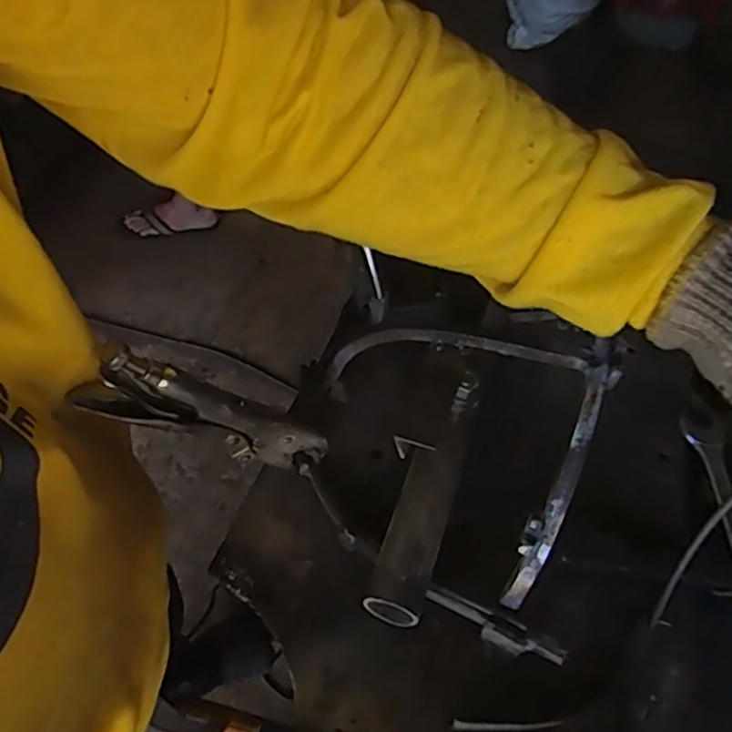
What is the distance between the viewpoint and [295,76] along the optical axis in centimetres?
26.9

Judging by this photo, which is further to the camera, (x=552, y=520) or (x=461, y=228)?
(x=552, y=520)

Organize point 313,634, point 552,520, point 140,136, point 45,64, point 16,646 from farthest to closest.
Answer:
point 313,634 > point 552,520 > point 140,136 > point 16,646 > point 45,64

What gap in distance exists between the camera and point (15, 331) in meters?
0.253

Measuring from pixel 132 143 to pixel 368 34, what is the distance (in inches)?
4.64

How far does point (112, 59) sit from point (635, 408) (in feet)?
1.409

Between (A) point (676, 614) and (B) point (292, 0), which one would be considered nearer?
(B) point (292, 0)

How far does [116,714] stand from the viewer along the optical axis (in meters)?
0.323

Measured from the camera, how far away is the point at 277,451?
1.346ft

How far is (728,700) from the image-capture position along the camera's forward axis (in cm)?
39.5

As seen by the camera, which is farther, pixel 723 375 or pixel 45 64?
pixel 723 375

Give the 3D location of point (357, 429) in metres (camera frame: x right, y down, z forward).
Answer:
(-0.006, 0.046, 0.476)

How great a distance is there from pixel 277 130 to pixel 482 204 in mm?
95

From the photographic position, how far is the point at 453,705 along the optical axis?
36.4cm

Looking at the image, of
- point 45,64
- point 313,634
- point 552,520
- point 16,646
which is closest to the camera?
point 45,64

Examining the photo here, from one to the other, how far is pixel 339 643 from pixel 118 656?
12.9cm

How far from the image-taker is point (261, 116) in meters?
0.272

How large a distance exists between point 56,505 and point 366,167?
19.6 cm

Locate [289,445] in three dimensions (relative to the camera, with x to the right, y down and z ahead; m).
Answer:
(-0.048, 0.049, 0.405)

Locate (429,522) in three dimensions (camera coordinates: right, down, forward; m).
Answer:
(0.037, 0.092, 0.387)

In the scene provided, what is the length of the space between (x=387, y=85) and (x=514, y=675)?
324mm

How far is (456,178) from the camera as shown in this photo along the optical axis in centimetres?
28.0

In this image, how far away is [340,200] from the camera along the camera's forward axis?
305 millimetres
